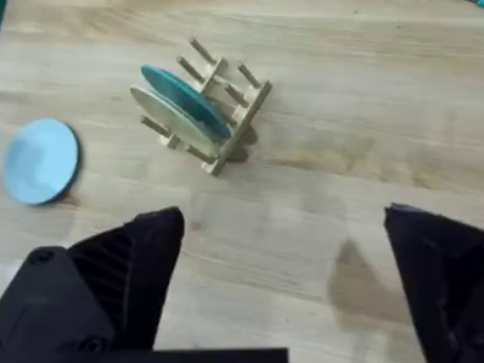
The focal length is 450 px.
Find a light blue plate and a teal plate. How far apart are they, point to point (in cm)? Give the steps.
Light blue plate: at (41, 155), depth ≈ 58.6 cm
Teal plate: at (169, 85), depth ≈ 41.8 cm
Offset in the image plane ≈ 21.8 cm
Depth offset = 58.6 − 41.8 = 16.8 cm
Straight-line distance = √(offset in the image plane² + depth offset²) = √(21.8² + 16.8²) = 27.5 cm
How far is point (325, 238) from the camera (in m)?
0.471
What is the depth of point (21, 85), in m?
0.626
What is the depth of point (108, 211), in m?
0.547
